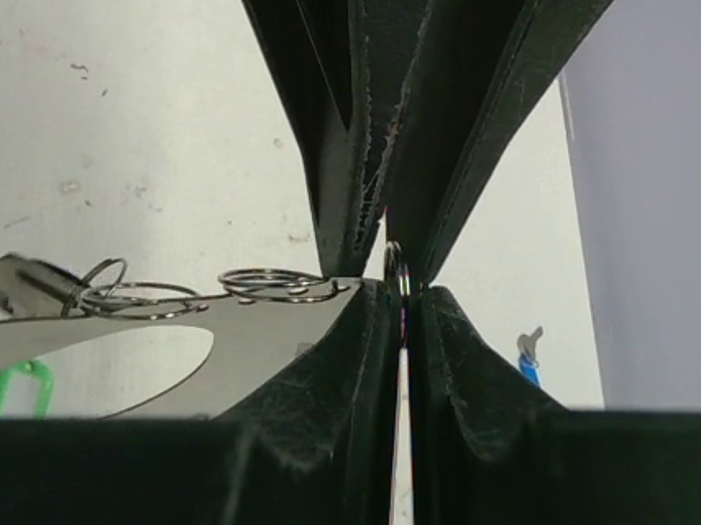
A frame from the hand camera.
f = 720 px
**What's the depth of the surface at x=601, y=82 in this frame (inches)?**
Maybe 33.5 in.

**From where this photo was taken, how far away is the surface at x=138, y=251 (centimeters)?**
The camera is 35.9 cm from the surface at x=138, y=251.

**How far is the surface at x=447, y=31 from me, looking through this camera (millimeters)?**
119 mm from the camera.

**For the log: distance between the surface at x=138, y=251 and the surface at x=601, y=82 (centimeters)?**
Around 67.9 cm, point to point.

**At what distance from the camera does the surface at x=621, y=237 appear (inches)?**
Roughly 31.6 in from the viewpoint.

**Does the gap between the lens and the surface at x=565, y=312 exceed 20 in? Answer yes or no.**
yes

